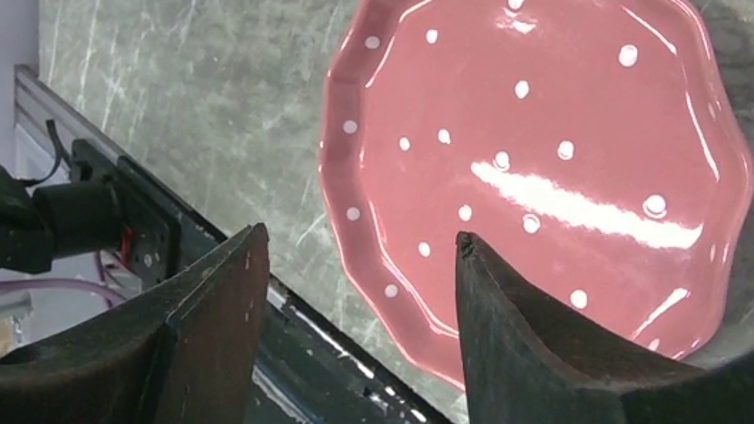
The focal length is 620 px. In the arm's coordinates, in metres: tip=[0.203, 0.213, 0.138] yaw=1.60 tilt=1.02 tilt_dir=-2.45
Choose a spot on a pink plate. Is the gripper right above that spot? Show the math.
Pink plate: pixel (529, 123)
Where the gripper would land: (593, 183)
Gap right in the image ≈ -0.027 m
Gap up in the image ≈ 0.021 m
Image right, in the arm's axes = (cos(yaw), sin(yaw)) = (cos(1.60), sin(1.60)) = (-0.029, 1.000)
Image up, in the arm's axes = (-sin(yaw), cos(yaw)) = (-1.000, -0.029)
Move = gap right * image right + gap up * image up = -0.027 * (-0.029, 1.000) + 0.021 * (-1.000, -0.029) = (-0.020, -0.028) m
Target = tip + move = (0.203, 0.213) + (-0.020, -0.028) = (0.183, 0.185) m
Distance to move = sqrt((-0.020)^2 + (-0.028)^2) = 0.034 m
Lined up (within 0.02 m)? 0.034 >= 0.02, so no
